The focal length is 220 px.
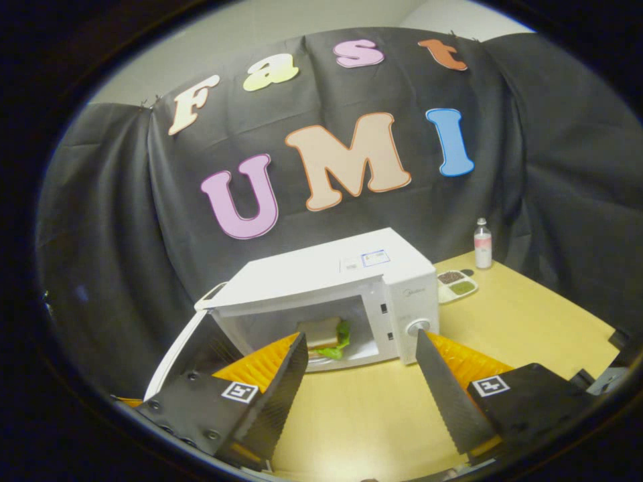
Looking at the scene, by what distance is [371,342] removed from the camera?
41.8cm

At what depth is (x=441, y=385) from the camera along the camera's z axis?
72mm

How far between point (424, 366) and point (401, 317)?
216 mm

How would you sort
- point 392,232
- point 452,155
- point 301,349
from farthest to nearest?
point 452,155 → point 392,232 → point 301,349

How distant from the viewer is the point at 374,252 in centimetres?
41.8

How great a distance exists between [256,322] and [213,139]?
73.6 cm

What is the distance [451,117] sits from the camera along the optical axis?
0.567 meters

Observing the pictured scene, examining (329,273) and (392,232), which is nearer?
(329,273)

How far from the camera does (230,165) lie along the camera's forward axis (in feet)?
2.275

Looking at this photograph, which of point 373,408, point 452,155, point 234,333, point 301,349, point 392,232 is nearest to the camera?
point 301,349

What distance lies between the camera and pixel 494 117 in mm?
520

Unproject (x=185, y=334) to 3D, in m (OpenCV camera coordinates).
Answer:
(-0.239, 0.170, 0.273)

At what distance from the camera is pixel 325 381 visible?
37.8 centimetres

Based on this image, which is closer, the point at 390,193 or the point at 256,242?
the point at 390,193

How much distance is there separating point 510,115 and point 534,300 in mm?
901

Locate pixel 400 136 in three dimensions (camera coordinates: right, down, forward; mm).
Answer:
(253, -410, 615)

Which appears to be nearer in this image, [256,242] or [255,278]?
[255,278]

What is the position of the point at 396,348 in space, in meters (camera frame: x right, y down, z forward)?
(0.141, 0.245, 0.361)

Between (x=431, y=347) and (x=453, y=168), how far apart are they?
77.3cm

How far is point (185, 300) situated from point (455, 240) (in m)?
1.281

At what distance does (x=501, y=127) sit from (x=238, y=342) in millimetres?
1207

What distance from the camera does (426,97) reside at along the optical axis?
55.4cm

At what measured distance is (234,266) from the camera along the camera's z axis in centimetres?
82.1
